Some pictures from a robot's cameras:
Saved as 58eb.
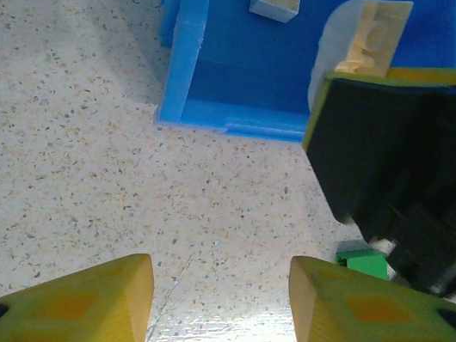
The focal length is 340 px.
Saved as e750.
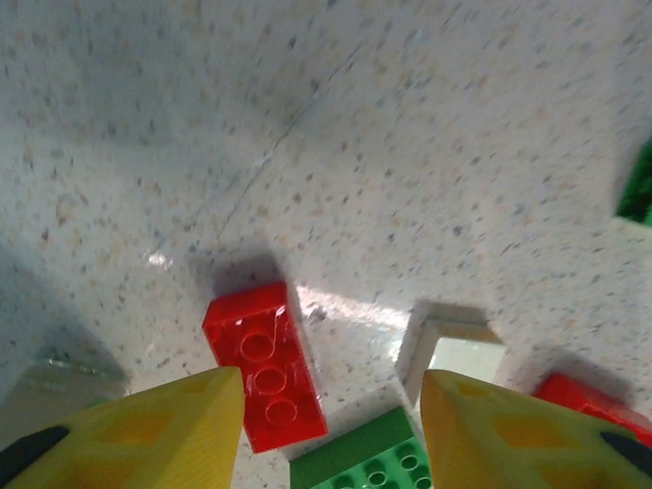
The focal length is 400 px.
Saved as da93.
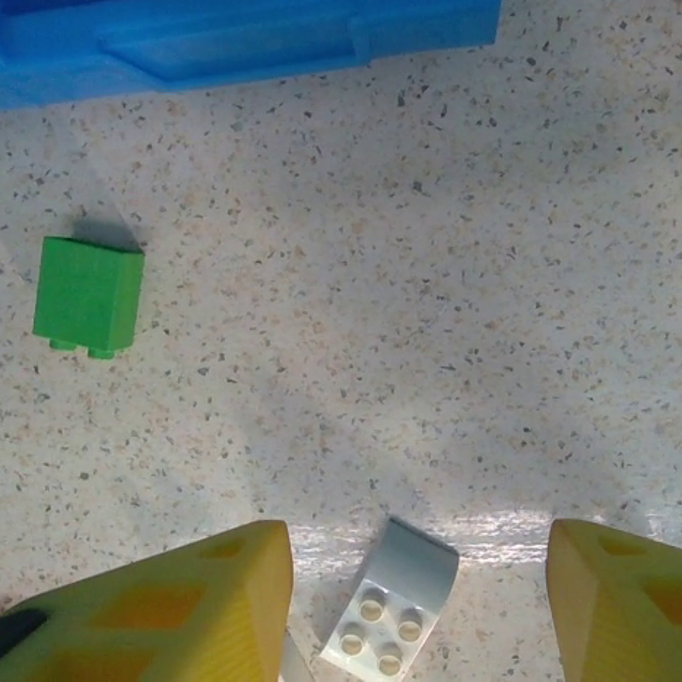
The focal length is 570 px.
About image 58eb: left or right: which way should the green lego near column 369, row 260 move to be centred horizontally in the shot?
Left
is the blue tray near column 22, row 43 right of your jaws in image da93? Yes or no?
No
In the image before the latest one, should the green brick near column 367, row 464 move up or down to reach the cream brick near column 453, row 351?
Up
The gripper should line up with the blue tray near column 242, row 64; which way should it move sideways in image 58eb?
Right
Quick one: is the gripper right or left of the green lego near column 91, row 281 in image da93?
Right
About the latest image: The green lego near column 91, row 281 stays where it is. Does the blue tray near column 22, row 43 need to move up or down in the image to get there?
Down
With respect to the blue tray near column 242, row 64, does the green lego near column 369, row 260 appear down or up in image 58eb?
Down
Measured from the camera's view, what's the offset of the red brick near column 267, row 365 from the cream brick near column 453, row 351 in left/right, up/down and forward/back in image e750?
7.5 centimeters to the left, 0.1 centimeters down, 1.6 centimeters back
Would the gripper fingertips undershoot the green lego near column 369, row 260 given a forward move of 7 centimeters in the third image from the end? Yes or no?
Yes
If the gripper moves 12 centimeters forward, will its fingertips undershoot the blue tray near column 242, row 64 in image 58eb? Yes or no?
Yes
